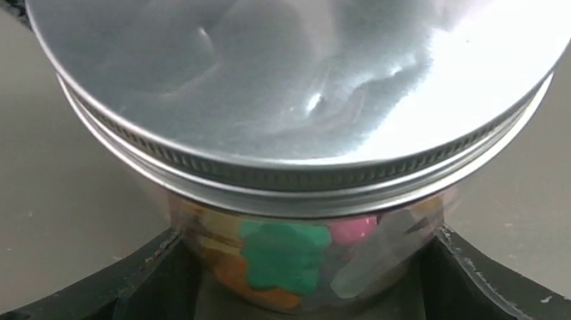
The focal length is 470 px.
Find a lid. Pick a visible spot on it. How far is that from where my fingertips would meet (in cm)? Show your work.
Where the fingertips would meet: pixel (309, 232), depth ≈ 14.9 cm
Lid: pixel (328, 43), depth ≈ 6.1 cm
Forward = object depth - fingertip depth = 6.1 - 14.9 = -8.8 cm
Right of the fingertips ≈ 0.2 cm
Down from the fingertips ≈ -3.6 cm
Distance = √(forward² + right² + down²) = √((-8.8)² + 0.2² + (-3.6)²) = 9.5 cm
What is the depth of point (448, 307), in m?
0.109
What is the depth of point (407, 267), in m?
0.141
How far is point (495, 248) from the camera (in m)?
0.149
